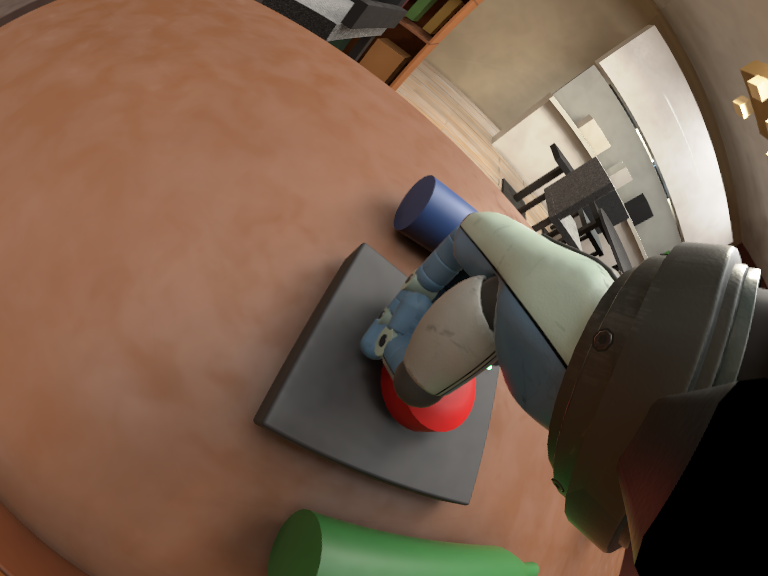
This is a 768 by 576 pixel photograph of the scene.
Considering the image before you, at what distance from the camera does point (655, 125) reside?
194.8cm

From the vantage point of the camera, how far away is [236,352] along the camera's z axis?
0.412 ft

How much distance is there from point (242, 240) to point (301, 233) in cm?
3.7

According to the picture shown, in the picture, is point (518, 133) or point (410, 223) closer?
point (410, 223)

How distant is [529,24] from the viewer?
2329mm

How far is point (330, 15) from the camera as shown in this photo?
882mm

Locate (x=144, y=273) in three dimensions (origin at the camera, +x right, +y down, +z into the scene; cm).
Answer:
(-11.5, -0.7, 10.9)

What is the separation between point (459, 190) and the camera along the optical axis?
1.011 feet

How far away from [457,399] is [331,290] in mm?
83

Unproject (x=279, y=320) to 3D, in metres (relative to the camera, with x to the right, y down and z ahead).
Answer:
(-0.053, 0.017, 0.145)

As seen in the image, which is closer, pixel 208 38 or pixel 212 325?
pixel 212 325

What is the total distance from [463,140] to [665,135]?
253.5 cm

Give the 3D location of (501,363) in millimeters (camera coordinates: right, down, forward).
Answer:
(29, 19, 68)

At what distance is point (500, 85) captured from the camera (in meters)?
3.133

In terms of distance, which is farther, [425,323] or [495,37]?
[495,37]

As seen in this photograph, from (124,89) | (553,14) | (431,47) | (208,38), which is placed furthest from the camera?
(553,14)

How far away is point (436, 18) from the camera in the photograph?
1.371m

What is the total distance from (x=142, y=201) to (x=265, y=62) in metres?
0.196

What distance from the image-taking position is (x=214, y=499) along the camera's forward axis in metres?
0.092

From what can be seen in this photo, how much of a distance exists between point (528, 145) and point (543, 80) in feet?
3.922

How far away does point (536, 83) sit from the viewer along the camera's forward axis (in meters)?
2.908

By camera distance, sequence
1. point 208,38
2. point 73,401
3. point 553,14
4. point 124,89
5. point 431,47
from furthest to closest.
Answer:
point 553,14 → point 431,47 → point 208,38 → point 124,89 → point 73,401

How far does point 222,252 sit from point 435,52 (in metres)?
4.385
